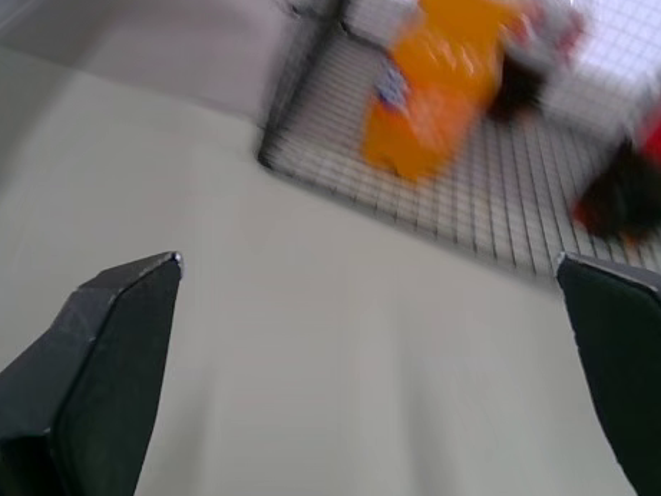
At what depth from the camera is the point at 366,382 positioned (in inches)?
8.48

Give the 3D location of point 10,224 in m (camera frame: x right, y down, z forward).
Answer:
(-0.127, -0.009, 0.223)

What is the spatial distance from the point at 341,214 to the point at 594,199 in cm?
17.1

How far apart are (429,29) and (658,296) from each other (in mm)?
249

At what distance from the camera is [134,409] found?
0.256 ft

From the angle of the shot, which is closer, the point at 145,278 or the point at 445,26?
the point at 145,278

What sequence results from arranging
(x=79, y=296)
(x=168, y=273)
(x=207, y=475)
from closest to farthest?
(x=79, y=296), (x=168, y=273), (x=207, y=475)

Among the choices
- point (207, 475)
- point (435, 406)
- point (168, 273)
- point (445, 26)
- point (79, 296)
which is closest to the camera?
point (79, 296)

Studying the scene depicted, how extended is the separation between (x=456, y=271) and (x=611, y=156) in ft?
0.46

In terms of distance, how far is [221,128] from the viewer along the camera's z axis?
0.32m

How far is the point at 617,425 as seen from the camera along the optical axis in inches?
3.35

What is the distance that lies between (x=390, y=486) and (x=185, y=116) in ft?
0.74

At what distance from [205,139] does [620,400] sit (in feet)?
0.86

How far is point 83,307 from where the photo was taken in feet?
0.24

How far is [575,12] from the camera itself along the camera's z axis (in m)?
0.40

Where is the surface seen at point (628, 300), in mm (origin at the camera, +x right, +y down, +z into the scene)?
(43, 8, 82)

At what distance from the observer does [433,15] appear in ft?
0.97

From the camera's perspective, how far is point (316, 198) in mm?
300

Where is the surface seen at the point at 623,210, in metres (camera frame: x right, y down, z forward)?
(0.181, -0.024, 0.351)

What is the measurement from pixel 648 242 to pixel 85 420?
0.39 meters

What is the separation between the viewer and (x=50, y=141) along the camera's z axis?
26.6cm

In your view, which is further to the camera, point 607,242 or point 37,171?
point 607,242
